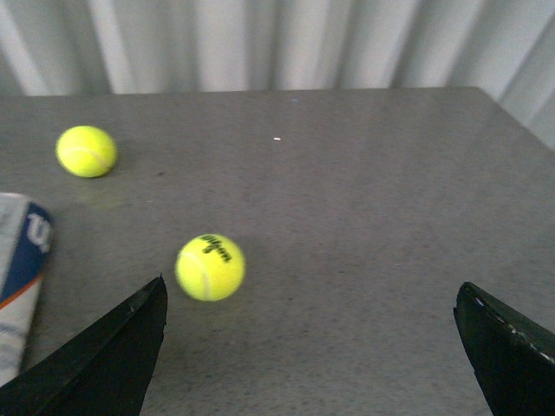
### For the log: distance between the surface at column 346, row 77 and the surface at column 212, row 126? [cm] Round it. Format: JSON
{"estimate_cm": 35}

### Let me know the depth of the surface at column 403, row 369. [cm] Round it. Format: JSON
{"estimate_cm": 34}

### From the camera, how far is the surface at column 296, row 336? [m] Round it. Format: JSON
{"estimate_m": 0.35}

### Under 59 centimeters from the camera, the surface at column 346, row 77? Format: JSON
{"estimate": false}

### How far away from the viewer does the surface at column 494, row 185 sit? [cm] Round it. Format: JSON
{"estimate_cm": 54}

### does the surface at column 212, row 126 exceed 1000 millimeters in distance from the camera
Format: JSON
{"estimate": false}

